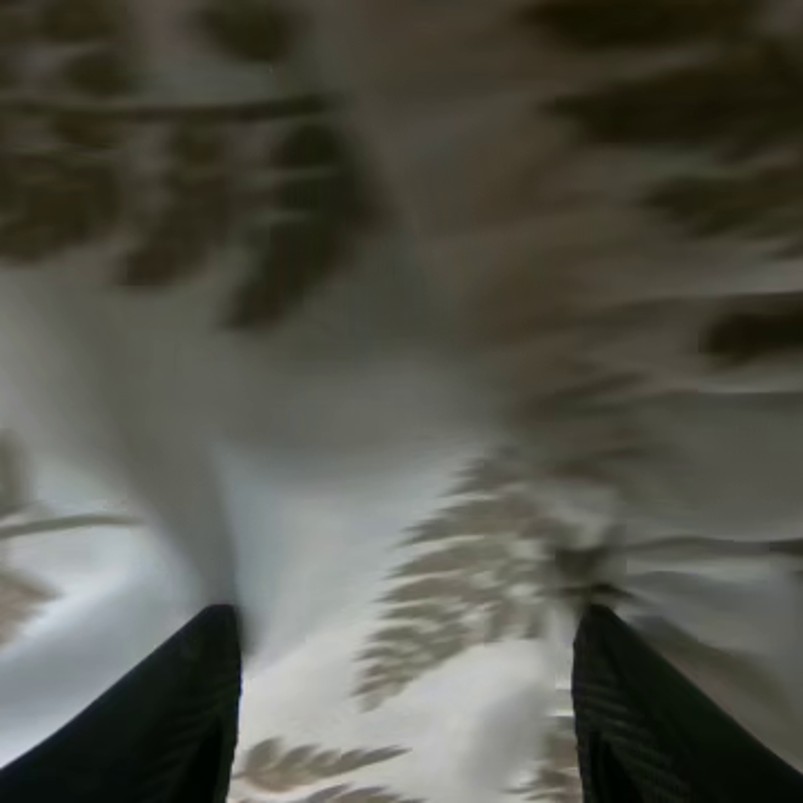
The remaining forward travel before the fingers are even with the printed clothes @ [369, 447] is 0.2 inches.
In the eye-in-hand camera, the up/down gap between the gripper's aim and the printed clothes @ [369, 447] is 1.2 inches up.
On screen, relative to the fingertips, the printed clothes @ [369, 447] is higher.
